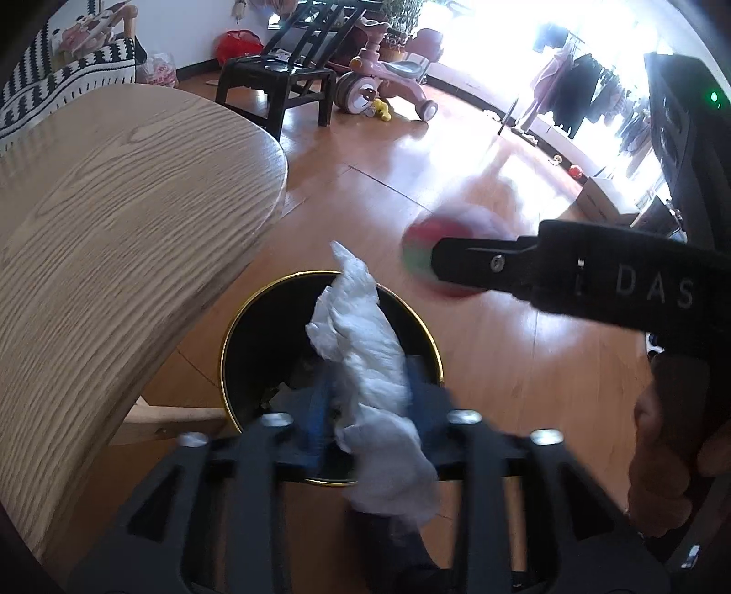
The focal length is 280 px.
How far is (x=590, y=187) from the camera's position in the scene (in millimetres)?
1672

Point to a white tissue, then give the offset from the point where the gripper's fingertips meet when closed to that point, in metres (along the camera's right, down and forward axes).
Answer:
(366, 361), offset (0.000, -0.009, -0.021)

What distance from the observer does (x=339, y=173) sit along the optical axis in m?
0.897

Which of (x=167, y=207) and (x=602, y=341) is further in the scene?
(x=602, y=341)

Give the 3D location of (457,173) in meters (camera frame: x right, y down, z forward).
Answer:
(0.420, -0.576, 1.182)

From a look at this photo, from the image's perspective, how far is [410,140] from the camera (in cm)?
123.6

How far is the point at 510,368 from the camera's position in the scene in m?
0.662

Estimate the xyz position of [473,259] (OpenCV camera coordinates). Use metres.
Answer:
(0.041, -0.014, 0.103)

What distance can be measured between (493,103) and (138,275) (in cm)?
336.5

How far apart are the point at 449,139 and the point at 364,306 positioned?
1674 millimetres

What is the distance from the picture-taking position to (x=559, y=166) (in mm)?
2285

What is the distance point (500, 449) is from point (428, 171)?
120.5 centimetres

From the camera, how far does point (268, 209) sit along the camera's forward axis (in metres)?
0.121

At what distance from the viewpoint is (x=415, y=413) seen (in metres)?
0.085

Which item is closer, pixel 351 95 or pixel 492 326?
pixel 492 326

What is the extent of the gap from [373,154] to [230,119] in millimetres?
998

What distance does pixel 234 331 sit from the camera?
277mm

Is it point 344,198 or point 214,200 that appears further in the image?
point 344,198
